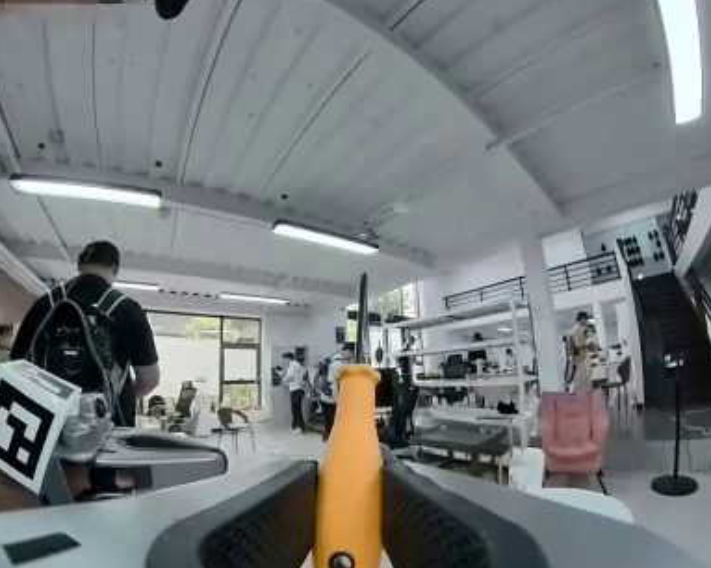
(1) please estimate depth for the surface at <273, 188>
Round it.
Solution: 263cm
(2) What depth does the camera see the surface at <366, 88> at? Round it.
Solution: 167cm
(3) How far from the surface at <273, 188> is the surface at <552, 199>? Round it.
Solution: 269cm
